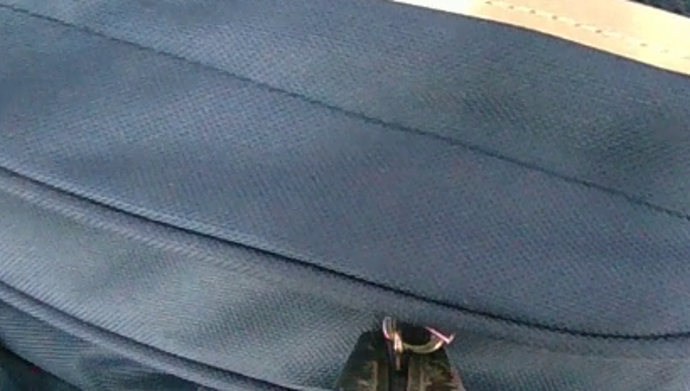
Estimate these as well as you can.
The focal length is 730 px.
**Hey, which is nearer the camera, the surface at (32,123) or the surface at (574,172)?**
The surface at (574,172)

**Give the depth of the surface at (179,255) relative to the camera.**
0.143 meters

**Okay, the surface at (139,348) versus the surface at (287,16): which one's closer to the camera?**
The surface at (287,16)

